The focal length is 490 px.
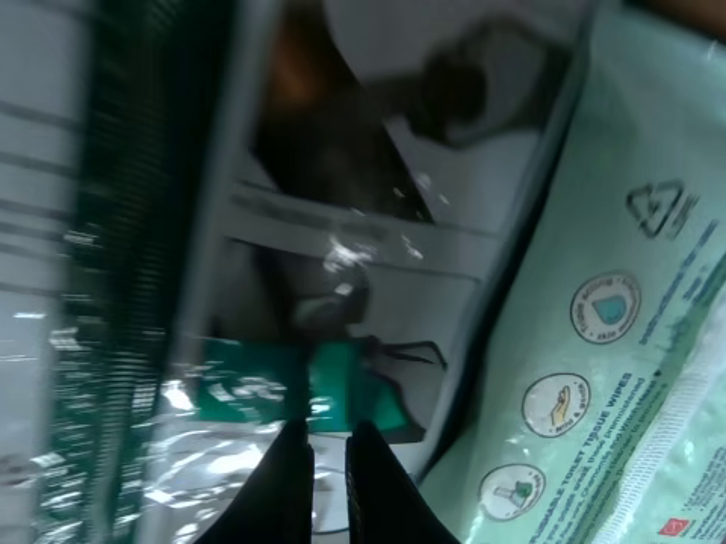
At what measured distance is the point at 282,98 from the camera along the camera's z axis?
0.236 feet

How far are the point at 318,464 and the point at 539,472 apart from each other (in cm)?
4.3

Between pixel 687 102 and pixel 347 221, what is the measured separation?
56 millimetres

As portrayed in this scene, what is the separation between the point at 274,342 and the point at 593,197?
0.192 ft

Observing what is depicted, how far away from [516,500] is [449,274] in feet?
0.15

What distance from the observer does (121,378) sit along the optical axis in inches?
3.35

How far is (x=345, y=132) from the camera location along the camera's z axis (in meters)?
0.08

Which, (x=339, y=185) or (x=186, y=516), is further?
(x=186, y=516)

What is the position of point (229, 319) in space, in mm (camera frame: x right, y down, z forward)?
(-23, 8, 84)

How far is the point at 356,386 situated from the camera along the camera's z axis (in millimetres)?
95

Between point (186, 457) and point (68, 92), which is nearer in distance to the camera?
point (68, 92)

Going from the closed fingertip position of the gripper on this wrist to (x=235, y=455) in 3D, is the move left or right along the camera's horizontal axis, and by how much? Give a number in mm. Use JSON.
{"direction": "left", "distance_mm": 17}

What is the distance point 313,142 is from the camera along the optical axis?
0.07m

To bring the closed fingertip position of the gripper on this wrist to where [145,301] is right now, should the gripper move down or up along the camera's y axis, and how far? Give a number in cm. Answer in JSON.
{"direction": "up", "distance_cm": 2.9}

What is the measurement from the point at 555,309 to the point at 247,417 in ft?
0.20

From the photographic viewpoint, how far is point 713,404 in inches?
3.66

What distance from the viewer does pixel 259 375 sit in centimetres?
8.9

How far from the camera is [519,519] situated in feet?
0.32

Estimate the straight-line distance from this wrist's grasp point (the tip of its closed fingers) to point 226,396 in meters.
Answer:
0.02

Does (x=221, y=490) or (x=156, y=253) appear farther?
(x=221, y=490)

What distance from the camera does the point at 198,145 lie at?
72 millimetres

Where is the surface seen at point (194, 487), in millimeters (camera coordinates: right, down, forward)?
(-35, 45, 99)

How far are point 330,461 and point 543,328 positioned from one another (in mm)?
50

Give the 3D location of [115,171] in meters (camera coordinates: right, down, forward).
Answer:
(-0.037, -0.015, 0.071)

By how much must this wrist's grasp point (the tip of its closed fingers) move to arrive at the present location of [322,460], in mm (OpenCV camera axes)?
(0, 5, 6)
